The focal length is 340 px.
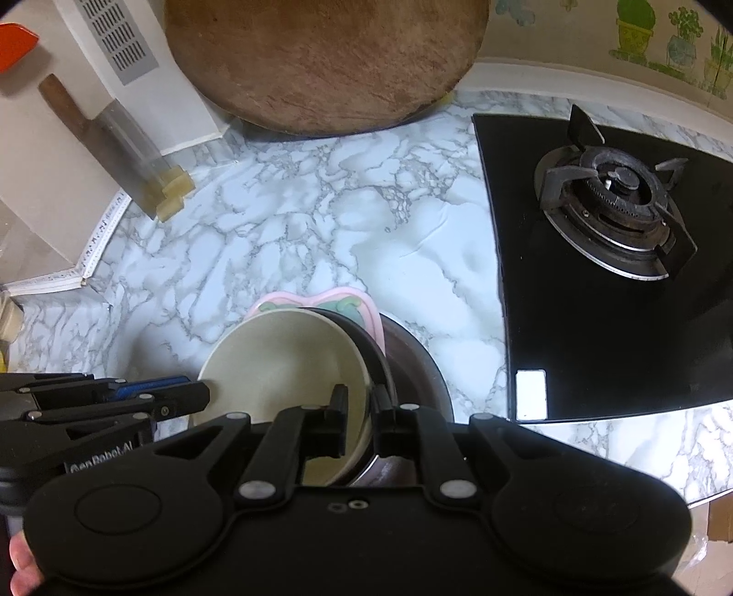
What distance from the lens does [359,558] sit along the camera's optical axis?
0.136ft

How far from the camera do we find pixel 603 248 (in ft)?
0.864

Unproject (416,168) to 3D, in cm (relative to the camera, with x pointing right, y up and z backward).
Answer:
(6.6, 16.8, -37.4)

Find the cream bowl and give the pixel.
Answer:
[284, 362]

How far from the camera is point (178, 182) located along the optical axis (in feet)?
1.441

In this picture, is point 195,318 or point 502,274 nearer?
point 502,274

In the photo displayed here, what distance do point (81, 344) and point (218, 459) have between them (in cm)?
47.9

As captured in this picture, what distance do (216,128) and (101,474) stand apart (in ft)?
1.647

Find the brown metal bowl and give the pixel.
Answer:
(417, 367)

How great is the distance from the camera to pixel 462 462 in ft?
0.220

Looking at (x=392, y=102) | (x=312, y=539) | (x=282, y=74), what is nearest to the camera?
(x=312, y=539)

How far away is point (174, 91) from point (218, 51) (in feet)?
0.343

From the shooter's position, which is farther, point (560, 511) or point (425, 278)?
point (425, 278)

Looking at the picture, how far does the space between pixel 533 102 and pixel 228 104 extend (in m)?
0.450

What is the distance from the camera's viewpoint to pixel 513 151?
0.352m

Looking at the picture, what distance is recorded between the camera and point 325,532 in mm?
47

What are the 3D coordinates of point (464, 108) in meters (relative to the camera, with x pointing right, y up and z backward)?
(0.154, 0.298, -0.421)

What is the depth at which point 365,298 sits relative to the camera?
217mm

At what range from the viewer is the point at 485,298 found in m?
0.281

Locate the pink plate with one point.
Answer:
(353,305)
